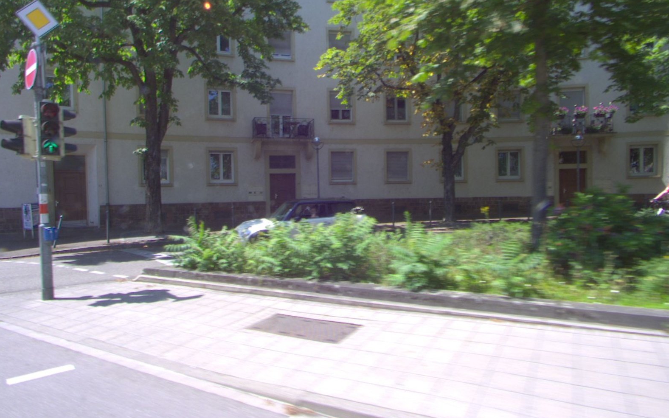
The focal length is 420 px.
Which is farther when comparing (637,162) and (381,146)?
(637,162)

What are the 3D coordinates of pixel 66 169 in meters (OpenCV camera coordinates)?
(-11.54, -1.64, 17.40)

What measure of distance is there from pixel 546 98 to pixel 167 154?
1632 centimetres

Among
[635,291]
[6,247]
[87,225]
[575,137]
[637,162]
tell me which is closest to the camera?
[635,291]

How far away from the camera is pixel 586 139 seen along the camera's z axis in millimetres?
22206

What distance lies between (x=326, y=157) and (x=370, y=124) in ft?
9.49

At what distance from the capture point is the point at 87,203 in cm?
1790

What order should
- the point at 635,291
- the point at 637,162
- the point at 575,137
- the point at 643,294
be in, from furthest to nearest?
the point at 637,162, the point at 575,137, the point at 635,291, the point at 643,294

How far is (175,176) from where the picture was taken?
62.8 ft

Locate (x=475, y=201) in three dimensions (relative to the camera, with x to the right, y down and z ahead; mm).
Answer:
(7501, -389, 22702)

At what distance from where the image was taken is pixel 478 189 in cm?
2270

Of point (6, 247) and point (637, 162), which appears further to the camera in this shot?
point (637, 162)

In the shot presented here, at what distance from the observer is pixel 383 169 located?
2229 cm

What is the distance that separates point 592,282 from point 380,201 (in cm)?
1653

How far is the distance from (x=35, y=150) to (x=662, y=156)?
26.0 metres

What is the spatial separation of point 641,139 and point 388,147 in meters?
12.6

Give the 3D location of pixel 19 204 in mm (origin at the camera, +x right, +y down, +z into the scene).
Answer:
(-12601, -165, 16091)

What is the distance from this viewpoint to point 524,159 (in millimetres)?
22574

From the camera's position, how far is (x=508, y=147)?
22574 millimetres

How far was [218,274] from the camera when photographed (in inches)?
275

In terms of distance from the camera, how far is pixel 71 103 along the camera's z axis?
21.1m

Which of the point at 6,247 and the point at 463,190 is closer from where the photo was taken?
the point at 6,247

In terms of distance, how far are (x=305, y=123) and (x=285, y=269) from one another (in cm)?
1475
